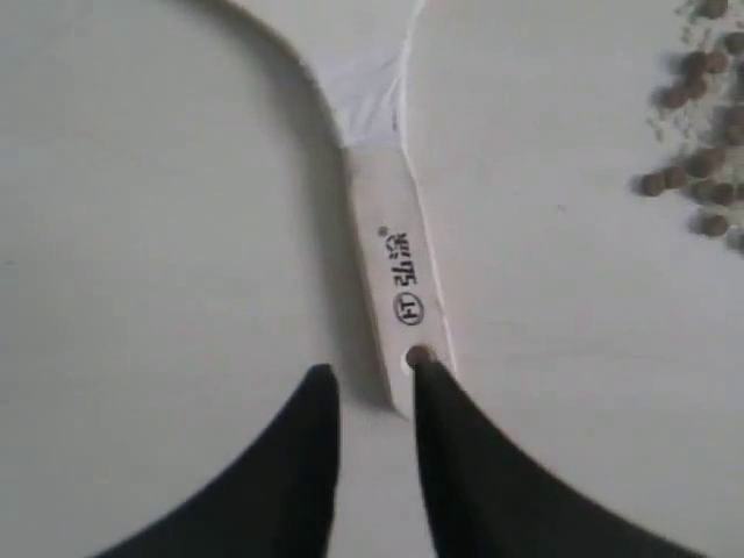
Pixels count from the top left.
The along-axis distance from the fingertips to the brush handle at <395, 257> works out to 3.1 inches.
